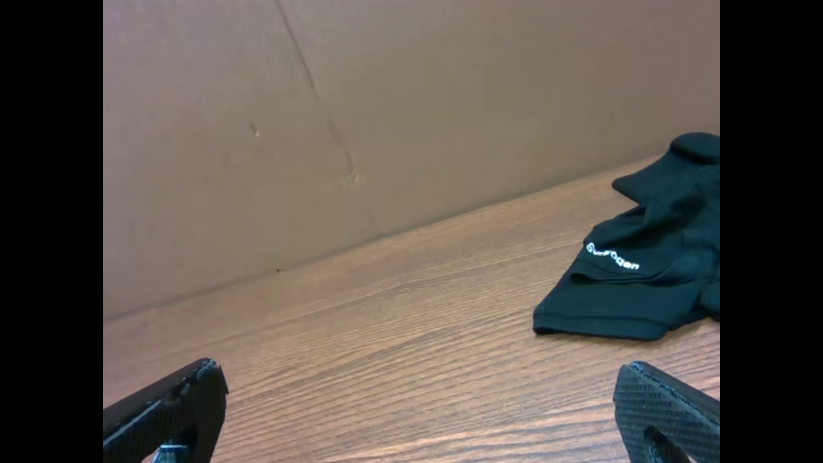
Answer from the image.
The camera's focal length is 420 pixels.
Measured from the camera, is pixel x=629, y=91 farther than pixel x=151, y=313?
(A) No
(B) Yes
A

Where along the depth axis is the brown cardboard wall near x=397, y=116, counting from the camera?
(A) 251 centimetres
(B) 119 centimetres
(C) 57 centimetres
C

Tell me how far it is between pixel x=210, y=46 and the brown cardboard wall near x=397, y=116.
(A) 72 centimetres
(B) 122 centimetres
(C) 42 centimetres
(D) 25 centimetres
D

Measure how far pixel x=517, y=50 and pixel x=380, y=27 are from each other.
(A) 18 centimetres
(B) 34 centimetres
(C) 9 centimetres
A

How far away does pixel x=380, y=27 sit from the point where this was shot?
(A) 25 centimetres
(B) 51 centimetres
B

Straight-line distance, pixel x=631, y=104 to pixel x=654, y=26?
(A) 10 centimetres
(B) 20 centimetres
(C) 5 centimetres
A

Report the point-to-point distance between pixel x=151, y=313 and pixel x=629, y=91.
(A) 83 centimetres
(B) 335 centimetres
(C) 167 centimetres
A

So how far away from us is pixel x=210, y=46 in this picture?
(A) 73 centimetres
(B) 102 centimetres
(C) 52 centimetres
C

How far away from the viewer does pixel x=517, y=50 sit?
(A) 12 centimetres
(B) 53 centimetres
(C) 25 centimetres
B

